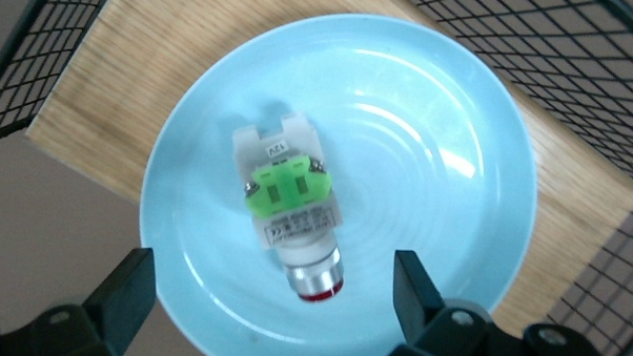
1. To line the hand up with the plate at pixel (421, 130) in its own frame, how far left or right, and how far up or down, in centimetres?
7cm right, then 5cm up
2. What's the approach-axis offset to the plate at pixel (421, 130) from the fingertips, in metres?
0.04m
